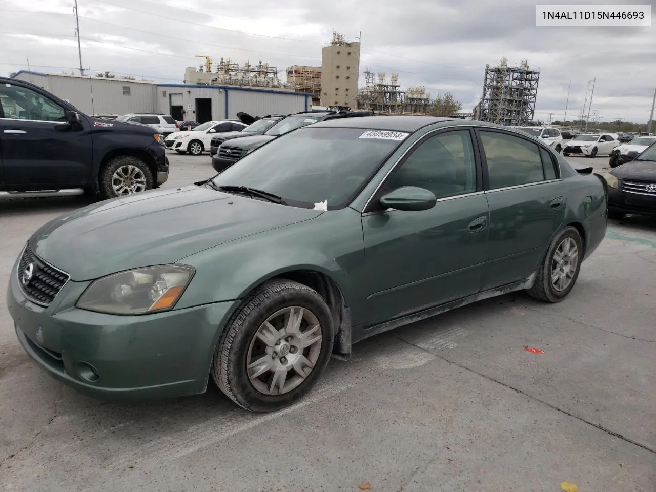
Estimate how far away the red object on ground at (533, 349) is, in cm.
365.5
